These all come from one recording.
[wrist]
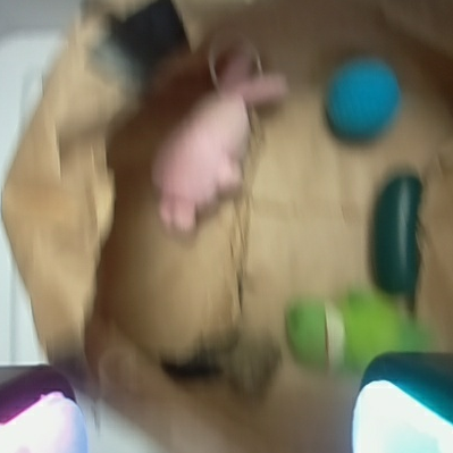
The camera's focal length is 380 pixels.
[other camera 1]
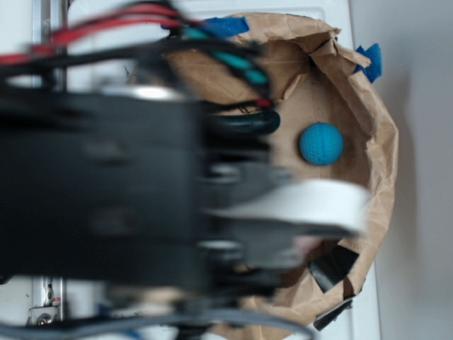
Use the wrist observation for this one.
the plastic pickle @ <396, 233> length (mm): 69
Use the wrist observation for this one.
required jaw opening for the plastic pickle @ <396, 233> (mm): 25
